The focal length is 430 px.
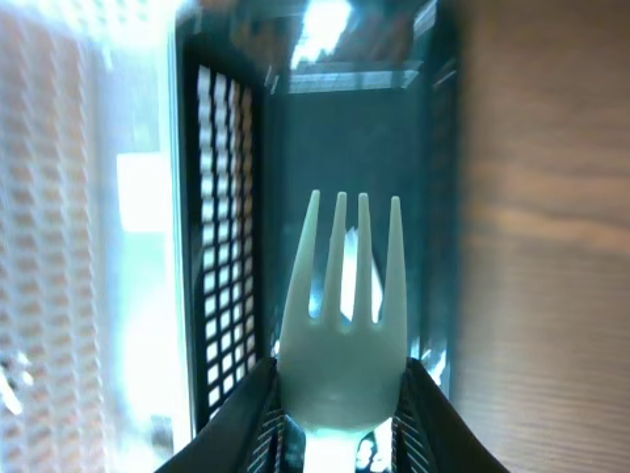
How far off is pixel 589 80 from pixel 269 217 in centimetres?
20.0

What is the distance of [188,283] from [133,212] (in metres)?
0.128

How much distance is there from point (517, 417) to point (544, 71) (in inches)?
8.12

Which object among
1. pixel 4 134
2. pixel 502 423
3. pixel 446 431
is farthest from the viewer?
pixel 502 423

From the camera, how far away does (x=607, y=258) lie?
0.769ft

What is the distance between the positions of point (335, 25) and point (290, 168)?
3.49 inches

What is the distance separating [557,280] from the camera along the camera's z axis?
0.242 metres

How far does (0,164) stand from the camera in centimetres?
23.1

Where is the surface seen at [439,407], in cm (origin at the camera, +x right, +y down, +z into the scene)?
(2.0, 2.8, 6.8)

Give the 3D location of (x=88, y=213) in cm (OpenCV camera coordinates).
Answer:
(-15.2, -1.6, 29.3)

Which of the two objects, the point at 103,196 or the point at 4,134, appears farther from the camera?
the point at 103,196

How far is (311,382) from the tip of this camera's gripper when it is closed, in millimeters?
11

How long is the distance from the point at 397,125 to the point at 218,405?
18.6 centimetres

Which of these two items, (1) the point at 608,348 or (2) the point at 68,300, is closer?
(1) the point at 608,348

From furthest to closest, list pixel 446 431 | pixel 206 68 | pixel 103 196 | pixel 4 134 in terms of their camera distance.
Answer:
pixel 103 196 > pixel 4 134 > pixel 206 68 > pixel 446 431

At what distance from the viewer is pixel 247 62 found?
0.231 m

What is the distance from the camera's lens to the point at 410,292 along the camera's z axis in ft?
0.859

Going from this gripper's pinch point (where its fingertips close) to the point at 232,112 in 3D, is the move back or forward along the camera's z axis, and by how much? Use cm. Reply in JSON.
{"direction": "forward", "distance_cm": 13.2}

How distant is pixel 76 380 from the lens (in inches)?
11.74

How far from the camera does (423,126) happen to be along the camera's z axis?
248 mm

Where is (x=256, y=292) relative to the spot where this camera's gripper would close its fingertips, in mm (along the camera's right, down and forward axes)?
(-41, 0, 173)

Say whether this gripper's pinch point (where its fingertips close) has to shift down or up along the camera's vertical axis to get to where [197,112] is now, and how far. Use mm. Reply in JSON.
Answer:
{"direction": "up", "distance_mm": 90}

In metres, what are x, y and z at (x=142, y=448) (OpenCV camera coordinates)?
(-0.128, 0.158, 0.322)

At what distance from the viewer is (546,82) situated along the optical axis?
9.07 inches

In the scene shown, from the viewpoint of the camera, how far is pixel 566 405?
25.0 cm

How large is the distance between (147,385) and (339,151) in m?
0.216
